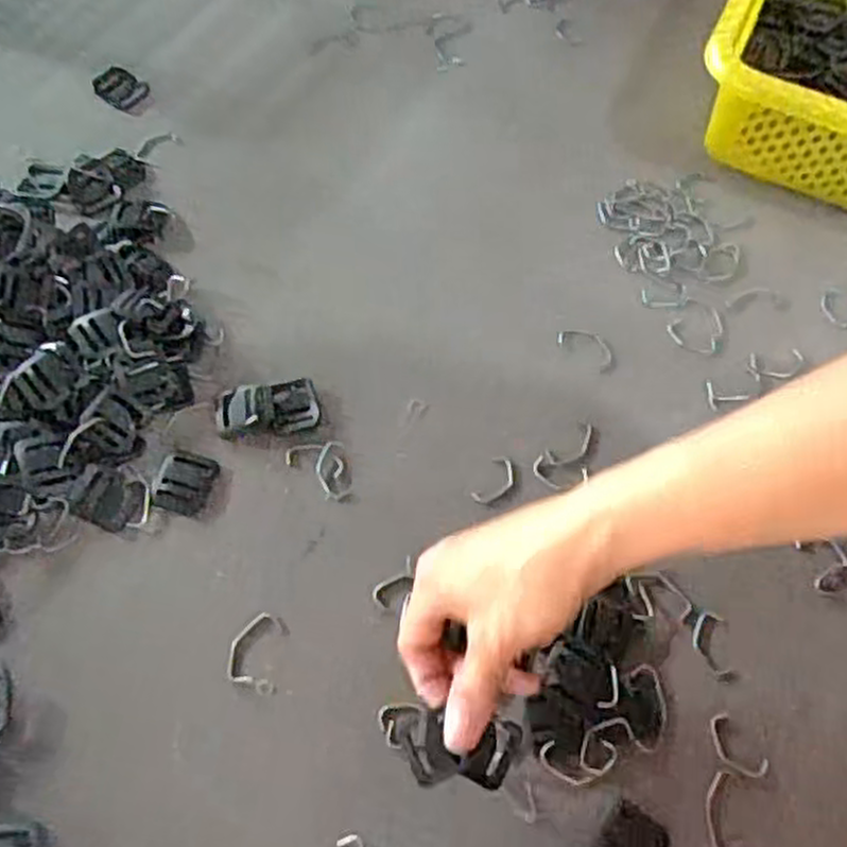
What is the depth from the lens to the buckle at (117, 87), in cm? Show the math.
Opposite edges: (97, 75), (142, 103)
Physical size parallel to the image plane ≈ 3.8 cm
Size in the image = √((142 - 97)² + (103 - 75)²) = 53 px
Focal length ≈ 830 px
Depth = focal length · physical size / size in the image = 830 · 3.8 / 53 = 59.5 cm
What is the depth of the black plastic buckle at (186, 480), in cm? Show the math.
Opposite edges: (196, 454), (171, 513)
Physical size parallel to the image plane ≈ 3.6 cm
Size in the image = √((196 - 171)² + (513 - 454)²) = 64 px
Depth = focal length · physical size / size in the image = 830 · 3.6 / 64 = 46.7 cm
